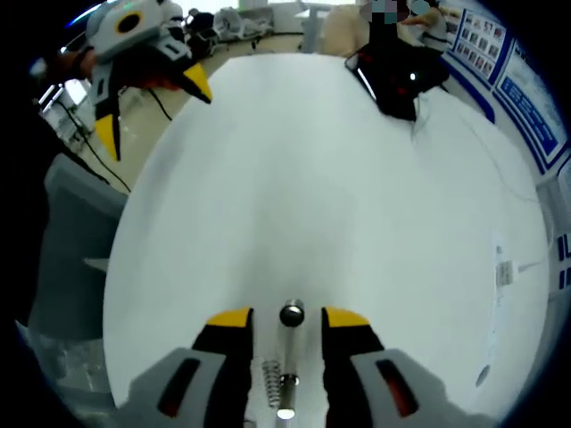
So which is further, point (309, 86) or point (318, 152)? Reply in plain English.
Point (309, 86).
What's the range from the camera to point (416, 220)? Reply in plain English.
The depth is 6.9 inches.
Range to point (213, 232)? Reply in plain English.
Estimated at 7.1 inches.
